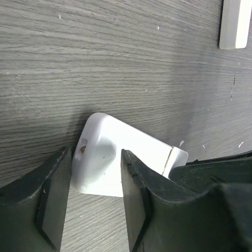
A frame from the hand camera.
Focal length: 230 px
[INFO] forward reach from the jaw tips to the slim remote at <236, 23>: 16.6 cm
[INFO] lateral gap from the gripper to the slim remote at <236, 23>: 15.8 cm right
